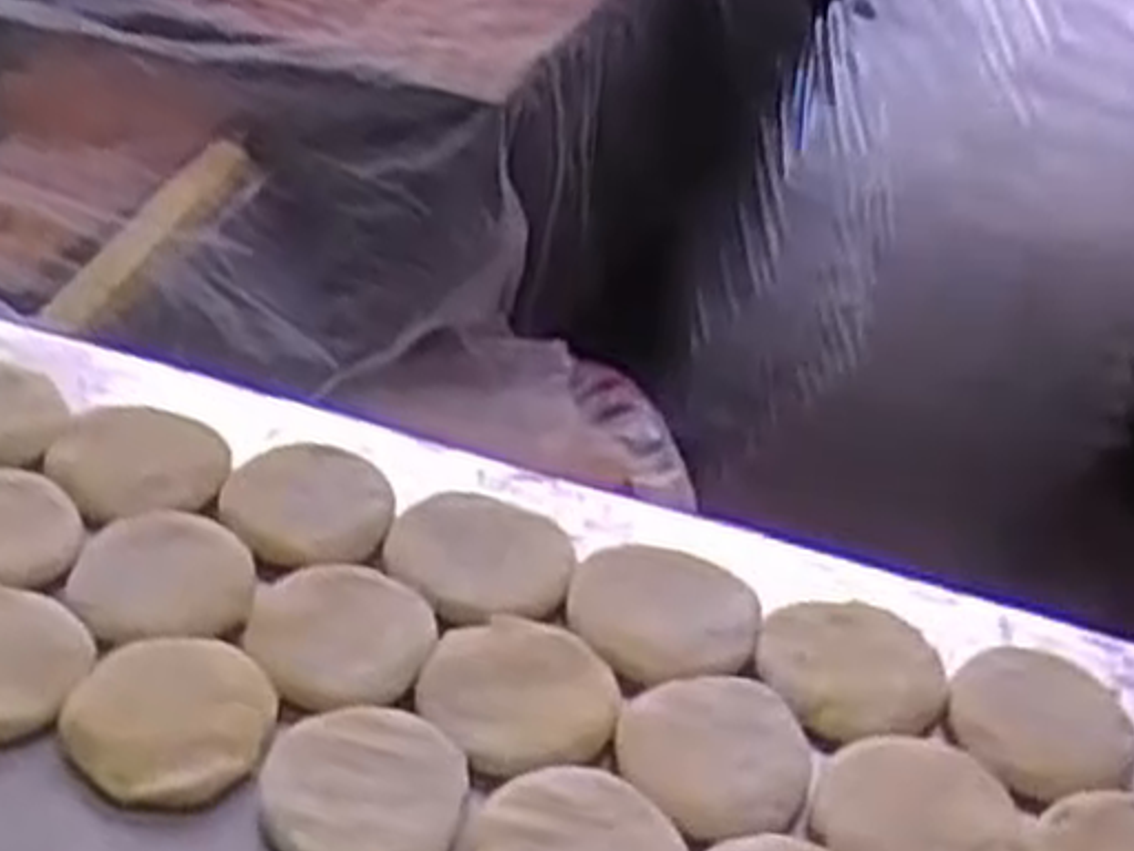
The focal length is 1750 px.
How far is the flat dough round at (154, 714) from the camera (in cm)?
72.1
